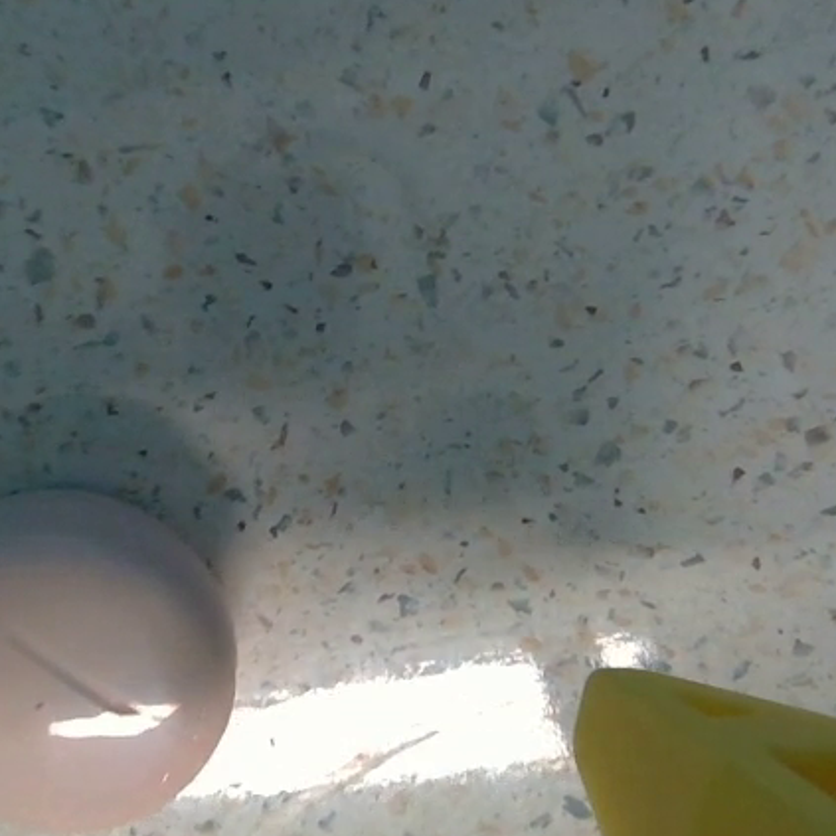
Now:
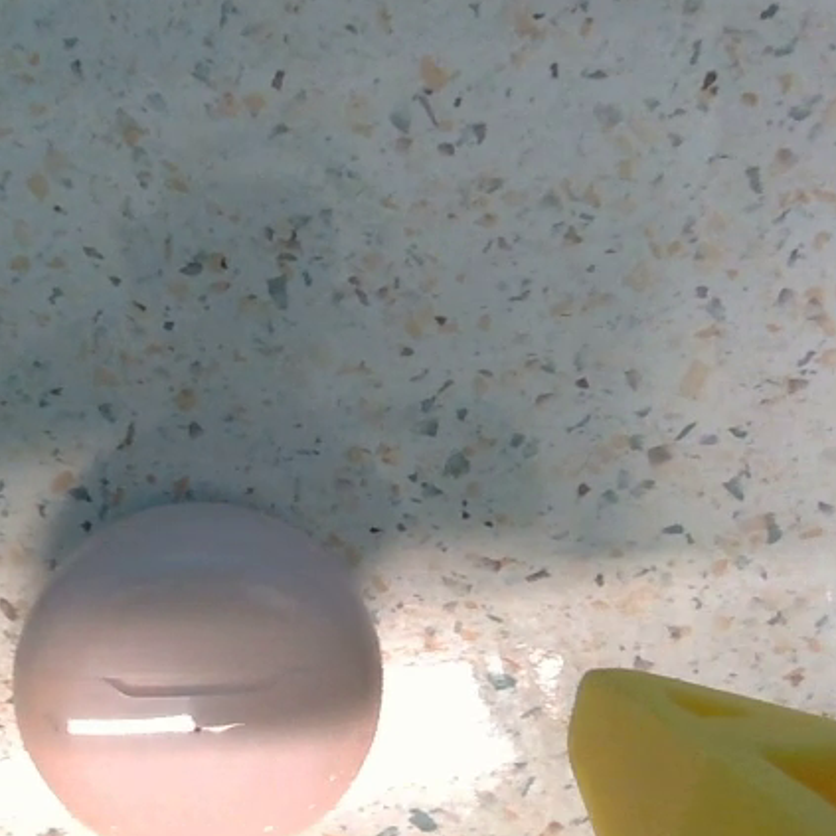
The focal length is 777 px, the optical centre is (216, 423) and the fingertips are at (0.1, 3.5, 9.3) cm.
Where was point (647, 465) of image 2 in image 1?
[804, 447]
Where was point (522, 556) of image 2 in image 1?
[676, 542]
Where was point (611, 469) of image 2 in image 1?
[767, 452]
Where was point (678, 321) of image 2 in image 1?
out of view
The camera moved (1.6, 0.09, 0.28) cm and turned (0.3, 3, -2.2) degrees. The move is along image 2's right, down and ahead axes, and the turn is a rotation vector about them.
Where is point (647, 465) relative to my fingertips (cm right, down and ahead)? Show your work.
In image 1: (804, 447)
Lens distortion: small
Corrected for the turn = (804, 447) rotated by (-0.3, -3, 2.2) degrees = (741, 471)
Disparity in x = 741 - 647 = 94 px
Pixels from centre = 741 - 216 = 525 px
Depth = (focal length · move right - pixels from centre · move ahead) / disparity = (777 · 1.6 - 525 · 0.28) / 94 = (1243.2 - 147) / 94 = 1096.2 / 94 = 11.7 cm
Right of the camera = (x - centre x) · depth / focal length = (647 - 216) · 11.7 / 777 = 6.5 cm
Down from the camera = (y - centre y) · depth / focal length = (465 - 423) · 11.7 / 777 = 0.6 cm
Offset = (right, down, depth) - fingertips = (6.5, 0.6, 11.7) - (0.1, 3.5, 9.3) = (6.4, -2.9, 2.4) cm
Between the fingers? no
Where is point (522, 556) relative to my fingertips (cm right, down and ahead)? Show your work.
In image 1: (676, 542)
Lens distortion: small
Corrected for the turn = (676, 542) rotated by (-0.3, -3, 2.2) degrees = (618, 559)
Disparity in x = 618 - 522 = 96 px
Pixels from centre = 618 - 216 = 402 px
Depth = (focal length · move right - pixels from centre · move ahead) / disparity = (777 · 1.6 - 402 · 0.28) / 96 = (1243.2 - 112.56) / 96 = 1130.64 / 96 = 11.8 cm
Right of the camera = (x - centre x) · depth / focal length = (522 - 216) · 11.8 / 777 = 4.6 cm
Down from the camera = (y - centre y) · depth / focal length = (556 - 423) · 11.8 / 777 = 2.0 cm
Offset = (right, down, depth) - fingertips = (4.6, 2.0, 11.8) - (0.1, 3.5, 9.3) = (4.5, -1.5, 2.5) cm
Between the fingers? no
